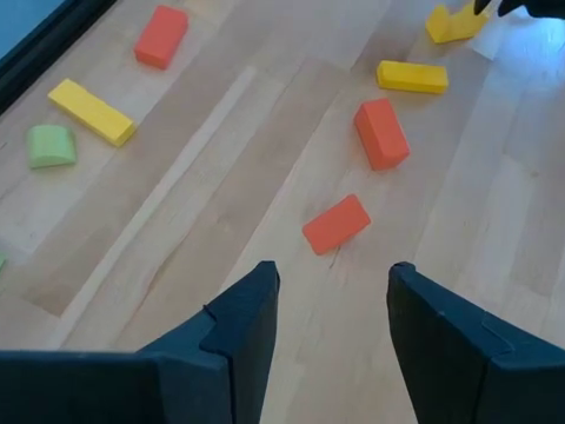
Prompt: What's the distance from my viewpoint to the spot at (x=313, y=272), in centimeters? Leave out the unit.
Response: 33.4

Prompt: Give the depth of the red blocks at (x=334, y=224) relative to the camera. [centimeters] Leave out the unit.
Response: 33.1

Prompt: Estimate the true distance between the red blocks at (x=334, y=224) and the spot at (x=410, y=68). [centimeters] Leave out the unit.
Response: 20.9

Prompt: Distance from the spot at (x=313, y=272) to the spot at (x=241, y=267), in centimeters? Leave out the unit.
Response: 6.3

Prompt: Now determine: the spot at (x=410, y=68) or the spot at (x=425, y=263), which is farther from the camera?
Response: spot at (x=410, y=68)

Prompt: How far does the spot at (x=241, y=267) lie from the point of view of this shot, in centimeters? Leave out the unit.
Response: 32.5

